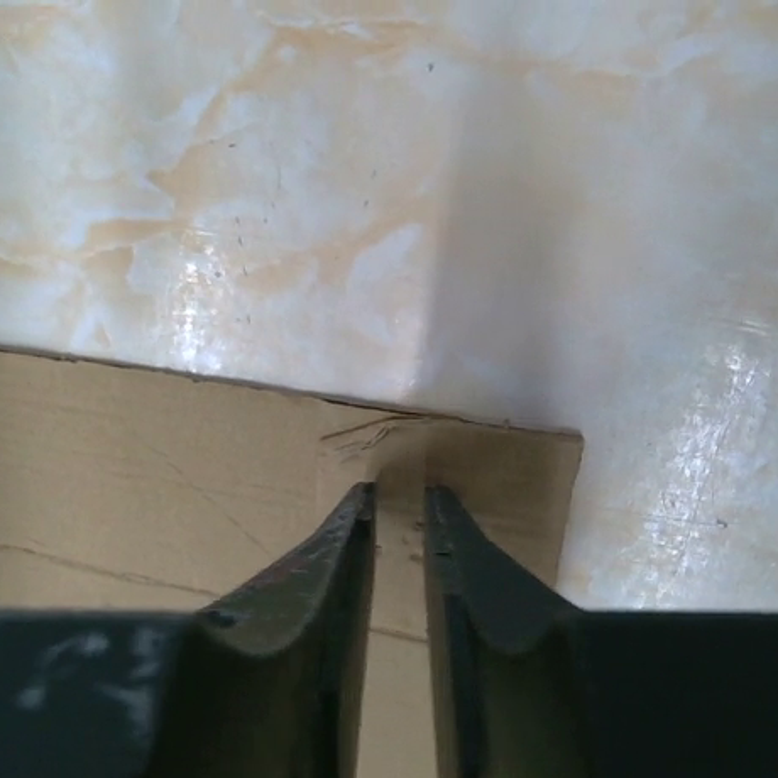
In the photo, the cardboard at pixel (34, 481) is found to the left of the gripper.
